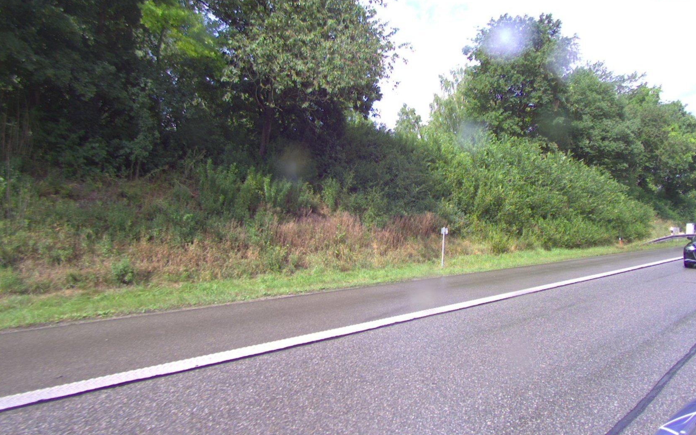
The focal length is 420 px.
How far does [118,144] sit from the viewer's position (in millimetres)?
12692

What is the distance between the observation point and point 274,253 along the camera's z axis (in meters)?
12.1

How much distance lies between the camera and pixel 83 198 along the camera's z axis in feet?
37.0

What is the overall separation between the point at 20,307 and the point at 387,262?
409 inches

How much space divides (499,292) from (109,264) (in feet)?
28.8

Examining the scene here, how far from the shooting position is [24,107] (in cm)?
1256

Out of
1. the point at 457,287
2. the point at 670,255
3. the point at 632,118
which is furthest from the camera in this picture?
the point at 632,118

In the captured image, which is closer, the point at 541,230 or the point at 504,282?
the point at 504,282

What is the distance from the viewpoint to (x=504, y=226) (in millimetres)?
21781

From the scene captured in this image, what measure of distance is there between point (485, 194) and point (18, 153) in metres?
19.0

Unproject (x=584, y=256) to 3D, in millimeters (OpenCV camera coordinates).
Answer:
(10527, 1665, 18674)

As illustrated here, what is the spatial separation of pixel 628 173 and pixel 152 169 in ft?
139

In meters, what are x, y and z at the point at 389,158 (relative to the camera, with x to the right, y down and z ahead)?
(1.98, -2.75, 20.11)

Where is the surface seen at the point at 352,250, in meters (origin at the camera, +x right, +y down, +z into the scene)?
(0.17, 1.11, 14.63)

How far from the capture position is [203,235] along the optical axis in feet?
38.5

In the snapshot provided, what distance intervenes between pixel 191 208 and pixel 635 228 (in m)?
35.4

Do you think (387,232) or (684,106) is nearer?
(387,232)

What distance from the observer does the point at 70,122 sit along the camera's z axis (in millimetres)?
11979

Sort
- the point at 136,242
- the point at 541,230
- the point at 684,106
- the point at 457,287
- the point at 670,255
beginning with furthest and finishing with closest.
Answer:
the point at 684,106 → the point at 541,230 → the point at 670,255 → the point at 136,242 → the point at 457,287

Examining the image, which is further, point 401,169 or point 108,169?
point 401,169

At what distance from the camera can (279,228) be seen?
515 inches

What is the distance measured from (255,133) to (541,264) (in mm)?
12824

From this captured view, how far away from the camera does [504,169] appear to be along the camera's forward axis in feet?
78.1
